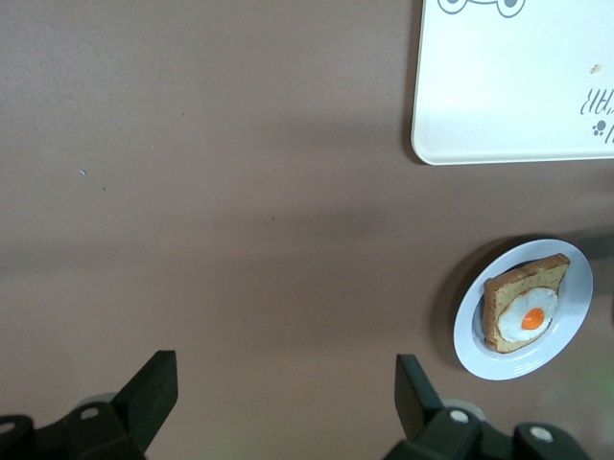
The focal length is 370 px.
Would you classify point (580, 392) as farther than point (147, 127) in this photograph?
Yes

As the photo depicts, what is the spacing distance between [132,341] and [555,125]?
1.866ft

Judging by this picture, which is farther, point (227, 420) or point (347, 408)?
point (347, 408)

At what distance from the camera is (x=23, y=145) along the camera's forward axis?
1.098 ft

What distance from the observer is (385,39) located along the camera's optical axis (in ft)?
1.239

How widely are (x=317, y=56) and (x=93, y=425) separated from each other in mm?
358

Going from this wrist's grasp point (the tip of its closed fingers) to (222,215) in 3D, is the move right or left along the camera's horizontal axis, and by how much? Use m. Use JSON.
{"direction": "left", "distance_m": 0.084}

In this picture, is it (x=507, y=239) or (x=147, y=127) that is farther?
(x=507, y=239)

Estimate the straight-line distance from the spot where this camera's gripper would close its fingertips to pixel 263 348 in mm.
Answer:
315

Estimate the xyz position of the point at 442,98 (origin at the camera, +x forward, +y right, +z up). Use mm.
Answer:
(409, 147, 151)

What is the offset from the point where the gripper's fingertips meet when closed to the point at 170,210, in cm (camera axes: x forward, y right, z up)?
(22.0, -13.4, 8.7)

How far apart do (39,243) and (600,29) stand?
0.652 metres

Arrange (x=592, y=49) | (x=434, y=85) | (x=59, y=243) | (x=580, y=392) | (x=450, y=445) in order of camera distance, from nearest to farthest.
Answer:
1. (x=450, y=445)
2. (x=59, y=243)
3. (x=434, y=85)
4. (x=592, y=49)
5. (x=580, y=392)

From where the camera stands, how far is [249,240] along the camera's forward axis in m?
0.415

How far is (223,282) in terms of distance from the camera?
1.390 ft

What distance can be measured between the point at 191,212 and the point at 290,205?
0.346ft

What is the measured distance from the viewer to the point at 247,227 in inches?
16.13

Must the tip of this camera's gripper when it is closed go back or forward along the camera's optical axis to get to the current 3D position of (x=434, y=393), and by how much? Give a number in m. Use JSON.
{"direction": "back", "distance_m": 0.045}

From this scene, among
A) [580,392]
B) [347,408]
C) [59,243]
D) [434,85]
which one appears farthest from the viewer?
[580,392]

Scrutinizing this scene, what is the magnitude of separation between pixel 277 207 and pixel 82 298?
22.9cm

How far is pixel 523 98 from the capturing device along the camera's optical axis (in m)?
0.432

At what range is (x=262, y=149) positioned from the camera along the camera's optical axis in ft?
1.264

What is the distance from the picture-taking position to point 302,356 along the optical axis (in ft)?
1.585

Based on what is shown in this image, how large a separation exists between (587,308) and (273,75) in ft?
1.805

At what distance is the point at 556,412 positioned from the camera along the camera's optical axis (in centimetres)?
65.4

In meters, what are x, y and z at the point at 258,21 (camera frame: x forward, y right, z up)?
(0.346, -0.048, 0.199)

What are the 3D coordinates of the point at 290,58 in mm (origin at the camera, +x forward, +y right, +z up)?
(363, -19, 172)
